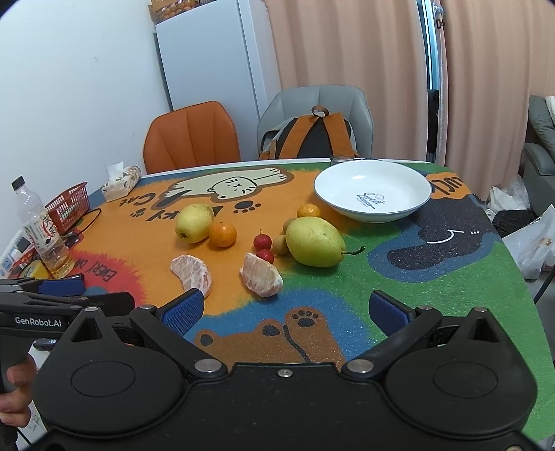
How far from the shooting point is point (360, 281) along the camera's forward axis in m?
0.30

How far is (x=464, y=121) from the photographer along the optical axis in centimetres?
129.3

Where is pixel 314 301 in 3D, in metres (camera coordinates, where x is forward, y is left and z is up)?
(0.288, -0.034, -0.084)

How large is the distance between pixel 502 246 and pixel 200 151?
4.098 ft

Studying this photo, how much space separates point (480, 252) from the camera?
29.6 centimetres

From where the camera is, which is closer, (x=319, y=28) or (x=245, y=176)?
(x=245, y=176)

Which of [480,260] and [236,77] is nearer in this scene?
[480,260]

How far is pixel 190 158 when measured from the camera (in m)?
1.20

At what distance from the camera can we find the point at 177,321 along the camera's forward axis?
101 mm

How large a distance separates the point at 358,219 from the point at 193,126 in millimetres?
1087

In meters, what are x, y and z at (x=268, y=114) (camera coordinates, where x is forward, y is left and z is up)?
(0.986, 0.069, 0.468)

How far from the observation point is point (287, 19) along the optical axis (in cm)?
123.3

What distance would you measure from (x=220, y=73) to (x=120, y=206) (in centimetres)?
86.1

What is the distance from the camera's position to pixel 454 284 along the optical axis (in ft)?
0.87

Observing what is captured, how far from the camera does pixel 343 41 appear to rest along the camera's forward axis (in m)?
1.24

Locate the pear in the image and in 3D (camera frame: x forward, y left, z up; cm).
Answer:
(315, 241), at (30.1, -3.5, -1.5)

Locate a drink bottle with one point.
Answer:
(45, 232)

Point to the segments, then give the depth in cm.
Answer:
(262, 275), 29.3 cm

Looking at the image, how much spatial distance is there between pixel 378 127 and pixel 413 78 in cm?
42.1
